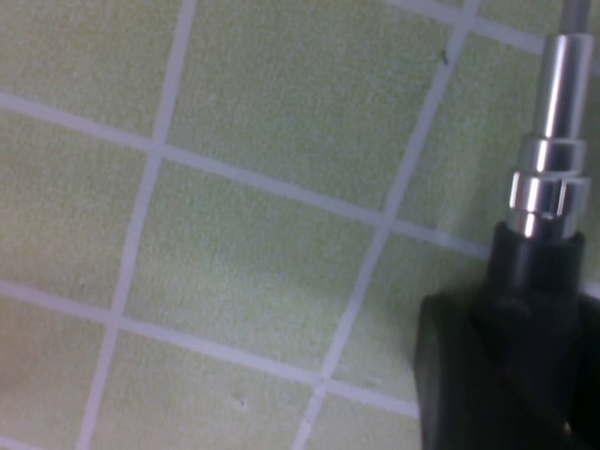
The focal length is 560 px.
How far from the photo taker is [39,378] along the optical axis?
0.431 ft

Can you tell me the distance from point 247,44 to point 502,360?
0.076 m

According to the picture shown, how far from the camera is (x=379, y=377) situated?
0.422ft

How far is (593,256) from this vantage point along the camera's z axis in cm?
11.8

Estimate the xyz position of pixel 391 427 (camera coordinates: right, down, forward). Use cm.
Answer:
(2.3, 4.6, 13.3)

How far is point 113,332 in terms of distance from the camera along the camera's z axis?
0.417ft

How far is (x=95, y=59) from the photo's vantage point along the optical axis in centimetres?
10.9

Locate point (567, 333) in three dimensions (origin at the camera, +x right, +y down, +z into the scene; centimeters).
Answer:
(5.0, 1.9, 10.3)

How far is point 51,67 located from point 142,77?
18 mm

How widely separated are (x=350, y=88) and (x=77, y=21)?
0.174ft

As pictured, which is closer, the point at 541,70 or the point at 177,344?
the point at 541,70

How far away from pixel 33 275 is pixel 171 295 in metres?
0.030

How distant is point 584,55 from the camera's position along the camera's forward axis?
105 millimetres

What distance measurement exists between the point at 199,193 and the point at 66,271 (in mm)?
35

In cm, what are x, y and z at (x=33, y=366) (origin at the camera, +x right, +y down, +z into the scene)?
(-5.9, 3.1, 13.0)

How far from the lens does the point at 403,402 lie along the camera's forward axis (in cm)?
13.0

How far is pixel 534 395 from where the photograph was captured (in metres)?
0.105

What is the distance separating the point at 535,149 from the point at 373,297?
0.144 feet

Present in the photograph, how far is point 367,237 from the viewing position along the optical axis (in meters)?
0.118

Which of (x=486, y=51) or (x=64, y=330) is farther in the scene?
(x=64, y=330)

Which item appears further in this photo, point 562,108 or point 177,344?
point 177,344
